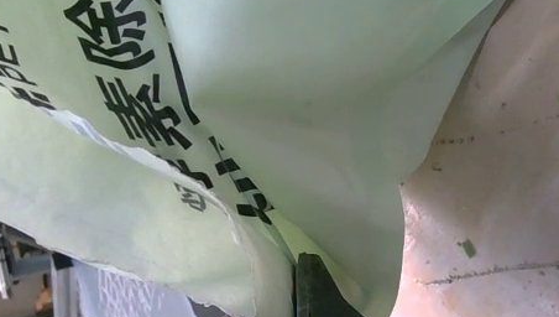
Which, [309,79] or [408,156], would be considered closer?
[309,79]

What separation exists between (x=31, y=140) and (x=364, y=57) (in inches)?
2.91

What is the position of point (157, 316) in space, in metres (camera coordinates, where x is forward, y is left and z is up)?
(0.413, 0.093, -0.122)

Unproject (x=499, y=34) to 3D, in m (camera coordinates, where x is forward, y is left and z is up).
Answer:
(0.126, -0.052, 0.030)

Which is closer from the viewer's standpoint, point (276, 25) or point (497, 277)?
point (276, 25)

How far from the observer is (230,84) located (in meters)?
0.106

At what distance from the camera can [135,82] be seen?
0.389ft

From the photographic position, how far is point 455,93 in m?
0.139

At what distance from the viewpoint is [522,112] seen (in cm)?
12.2

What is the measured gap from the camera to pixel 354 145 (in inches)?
4.94

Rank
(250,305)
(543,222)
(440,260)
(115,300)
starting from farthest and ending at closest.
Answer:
(115,300), (440,260), (543,222), (250,305)

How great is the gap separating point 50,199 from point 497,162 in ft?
0.348

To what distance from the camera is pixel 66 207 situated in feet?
0.394

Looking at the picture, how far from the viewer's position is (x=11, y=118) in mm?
121

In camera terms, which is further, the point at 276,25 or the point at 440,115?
the point at 440,115

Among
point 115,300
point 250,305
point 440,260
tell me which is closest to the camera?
point 250,305

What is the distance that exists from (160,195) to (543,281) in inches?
3.60

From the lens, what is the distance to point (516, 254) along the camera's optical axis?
12.9 centimetres

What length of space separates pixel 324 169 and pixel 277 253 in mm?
23

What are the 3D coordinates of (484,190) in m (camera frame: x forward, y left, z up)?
(0.135, -0.053, -0.008)

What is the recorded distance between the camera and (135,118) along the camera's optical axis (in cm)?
11.6

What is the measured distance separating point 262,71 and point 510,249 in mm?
77

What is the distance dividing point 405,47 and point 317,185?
0.036 meters
